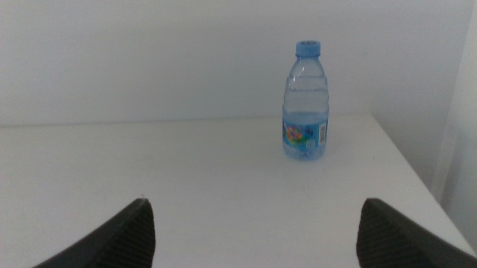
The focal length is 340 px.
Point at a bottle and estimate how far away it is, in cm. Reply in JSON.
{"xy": [305, 97], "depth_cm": 46.4}
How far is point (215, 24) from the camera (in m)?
0.58
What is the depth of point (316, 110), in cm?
46.9
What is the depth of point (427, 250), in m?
0.08
